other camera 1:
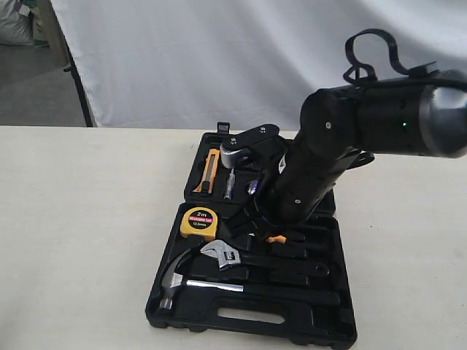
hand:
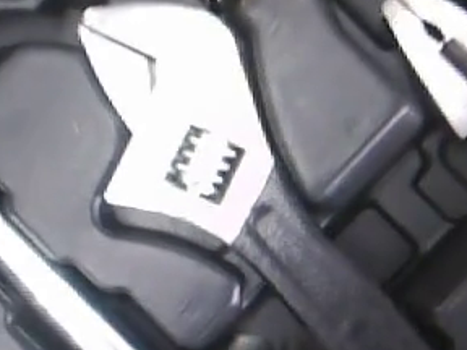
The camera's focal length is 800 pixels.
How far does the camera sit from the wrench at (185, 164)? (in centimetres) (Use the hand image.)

19.4 cm.

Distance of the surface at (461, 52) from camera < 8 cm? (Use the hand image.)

No.

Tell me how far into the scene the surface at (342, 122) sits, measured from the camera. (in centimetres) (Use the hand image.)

19.1 cm.

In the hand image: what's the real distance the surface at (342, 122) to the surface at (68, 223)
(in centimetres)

7.2 cm.

